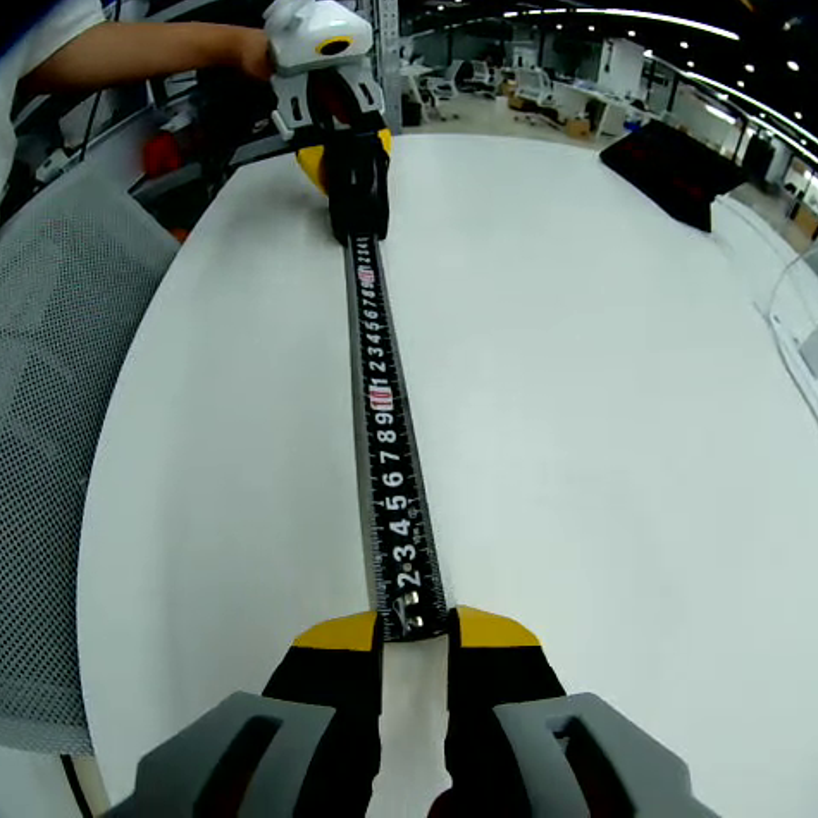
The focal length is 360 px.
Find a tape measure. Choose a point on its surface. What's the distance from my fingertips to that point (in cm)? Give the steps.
Where the fingertips would meet: pixel (429, 594), depth ≈ 12.5 cm
Tape measure: pixel (409, 598), depth ≈ 11.9 cm
Forward = object depth − fingertip depth = 11.9 − 12.5 = -0.6 cm
Right of the fingertips ≈ -0.7 cm
Down from the fingertips ≈ -0.1 cm
Distance = √(forward² + right² + down²) = √((-0.6)² + (-0.7)² + (-0.1)²) = 0.9 cm
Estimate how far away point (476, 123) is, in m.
2.539
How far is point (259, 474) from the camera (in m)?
0.153
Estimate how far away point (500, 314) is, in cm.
20.2
